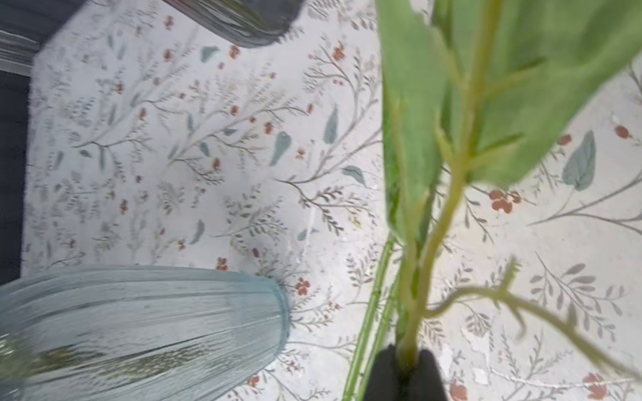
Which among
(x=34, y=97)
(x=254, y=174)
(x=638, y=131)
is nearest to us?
(x=638, y=131)

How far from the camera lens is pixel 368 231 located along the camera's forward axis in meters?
0.319

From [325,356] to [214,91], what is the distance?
0.895 ft

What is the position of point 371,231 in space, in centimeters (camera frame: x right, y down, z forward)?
(3.9, 2.0, 31.7)

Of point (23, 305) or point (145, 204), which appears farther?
point (145, 204)

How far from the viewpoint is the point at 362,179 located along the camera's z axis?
1.065 feet

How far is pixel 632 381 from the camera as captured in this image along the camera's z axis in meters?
0.201

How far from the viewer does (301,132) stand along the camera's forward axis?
0.373 meters

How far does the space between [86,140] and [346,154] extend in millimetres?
461

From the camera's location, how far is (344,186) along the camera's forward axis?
33.6 centimetres

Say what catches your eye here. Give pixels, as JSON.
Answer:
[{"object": "clear vase", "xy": [89, 354]}]

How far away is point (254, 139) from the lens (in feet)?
1.357

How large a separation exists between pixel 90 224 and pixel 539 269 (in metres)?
0.563

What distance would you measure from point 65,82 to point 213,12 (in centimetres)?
47.6

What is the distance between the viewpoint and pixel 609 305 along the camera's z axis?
20.8 cm

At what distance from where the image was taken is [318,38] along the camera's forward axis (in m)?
0.364

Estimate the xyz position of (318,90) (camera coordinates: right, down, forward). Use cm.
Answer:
(-0.1, -9.0, 36.1)

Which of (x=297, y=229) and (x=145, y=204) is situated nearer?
(x=297, y=229)
